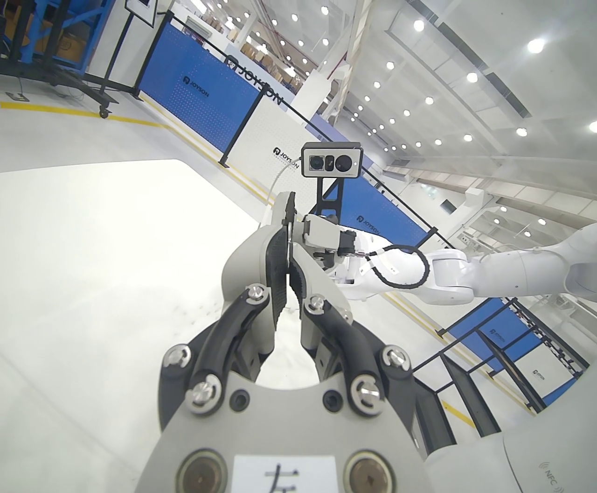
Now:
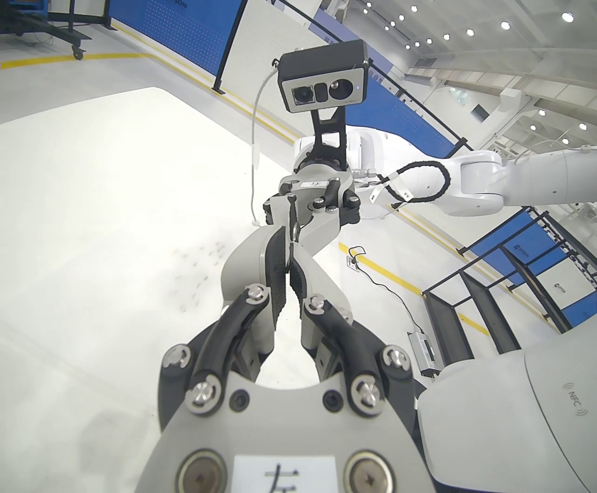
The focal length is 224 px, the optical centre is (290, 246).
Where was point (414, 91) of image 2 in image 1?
[390, 185]
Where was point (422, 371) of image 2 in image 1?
hidden
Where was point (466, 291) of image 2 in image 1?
[447, 376]
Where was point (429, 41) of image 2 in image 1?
[403, 146]
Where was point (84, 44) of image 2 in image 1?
[111, 106]
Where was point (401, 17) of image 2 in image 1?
[381, 127]
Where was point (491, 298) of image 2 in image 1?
[473, 383]
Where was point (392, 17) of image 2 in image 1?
[374, 125]
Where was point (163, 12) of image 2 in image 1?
[187, 96]
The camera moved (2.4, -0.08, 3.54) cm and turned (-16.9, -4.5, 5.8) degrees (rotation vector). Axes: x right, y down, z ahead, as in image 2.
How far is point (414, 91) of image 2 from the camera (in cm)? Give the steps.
In image 1: (390, 185)
Lens distortion: too large to triangulate
Depth ≈ 482.1 cm
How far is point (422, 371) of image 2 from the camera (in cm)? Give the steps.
In image 1: hidden, so can't triangulate
Depth ≈ 136.3 cm
